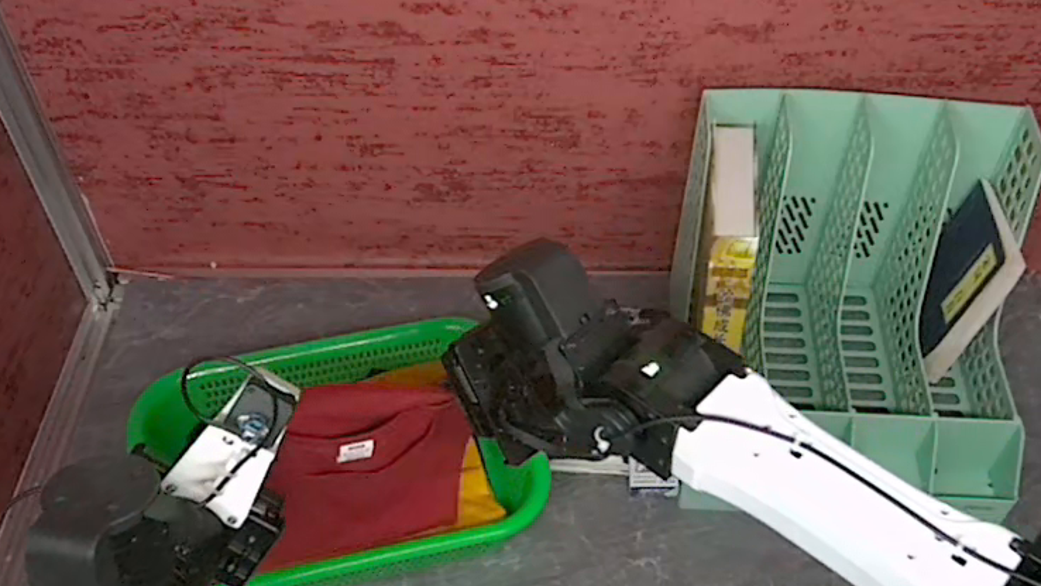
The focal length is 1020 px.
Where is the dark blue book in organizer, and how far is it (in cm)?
(975, 261), 104.7 cm
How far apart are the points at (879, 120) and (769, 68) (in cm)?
12.4
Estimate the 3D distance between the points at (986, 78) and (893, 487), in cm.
69.5
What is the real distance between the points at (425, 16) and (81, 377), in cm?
57.4
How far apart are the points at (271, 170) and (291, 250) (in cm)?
12.1
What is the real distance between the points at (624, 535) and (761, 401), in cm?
46.5
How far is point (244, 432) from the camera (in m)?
0.56
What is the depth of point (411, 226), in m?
1.22
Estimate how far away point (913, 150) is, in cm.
105.8
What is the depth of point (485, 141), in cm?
111.5
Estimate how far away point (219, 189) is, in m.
1.18
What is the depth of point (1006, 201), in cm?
104.3
